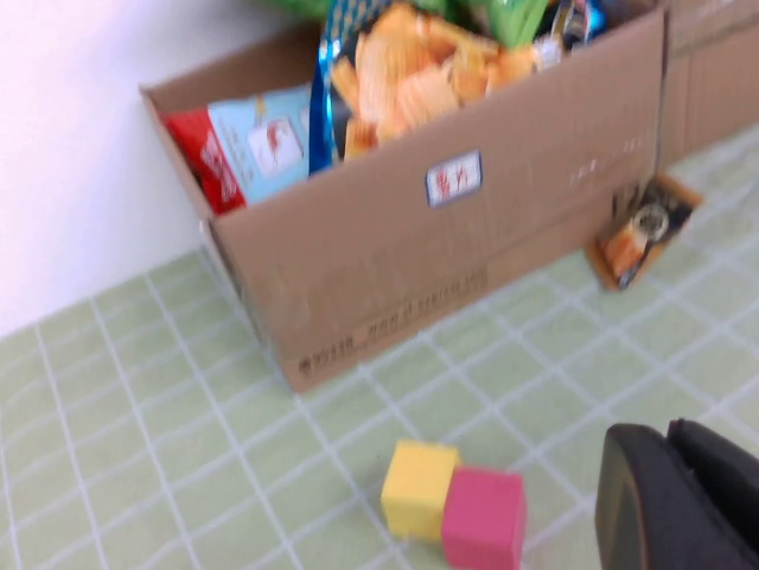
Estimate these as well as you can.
**Which way, rightward or leftward in the camera's view, must the packet @ 620,255 be slid to knock into the pink cube @ 486,505?**
Leftward

**If a plate must go to the left of both the packet @ 620,255 and the pink cube @ 486,505 in the image, which one must it go beside, the pink cube @ 486,505 or the packet @ 620,255?**
The pink cube

